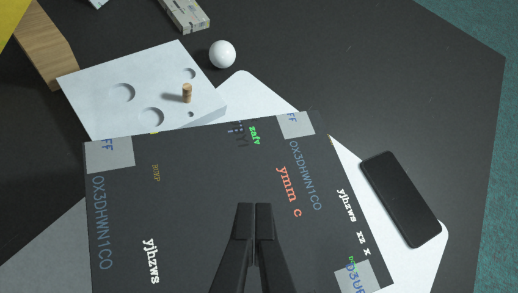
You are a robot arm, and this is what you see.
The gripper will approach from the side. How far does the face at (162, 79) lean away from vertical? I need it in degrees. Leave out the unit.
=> 90
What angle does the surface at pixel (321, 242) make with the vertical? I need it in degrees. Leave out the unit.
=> 90
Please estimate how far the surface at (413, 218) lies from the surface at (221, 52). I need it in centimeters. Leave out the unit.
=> 38
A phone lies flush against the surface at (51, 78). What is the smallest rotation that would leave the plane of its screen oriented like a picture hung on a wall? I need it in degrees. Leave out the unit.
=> 0
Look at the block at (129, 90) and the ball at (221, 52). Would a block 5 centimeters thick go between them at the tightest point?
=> no
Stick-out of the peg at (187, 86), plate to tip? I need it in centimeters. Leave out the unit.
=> 3
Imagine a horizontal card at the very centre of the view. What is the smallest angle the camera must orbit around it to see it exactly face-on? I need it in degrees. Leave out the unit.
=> 30
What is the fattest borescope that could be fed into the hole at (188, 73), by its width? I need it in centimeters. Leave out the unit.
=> 2
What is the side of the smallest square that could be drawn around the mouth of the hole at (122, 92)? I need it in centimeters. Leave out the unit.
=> 3
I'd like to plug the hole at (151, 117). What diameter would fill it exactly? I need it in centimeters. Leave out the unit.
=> 3
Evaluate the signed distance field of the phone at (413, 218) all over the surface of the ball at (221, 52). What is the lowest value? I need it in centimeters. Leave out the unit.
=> 26
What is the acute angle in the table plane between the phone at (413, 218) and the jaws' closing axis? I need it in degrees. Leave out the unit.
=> 63
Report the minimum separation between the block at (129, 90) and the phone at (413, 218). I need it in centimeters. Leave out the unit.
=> 22
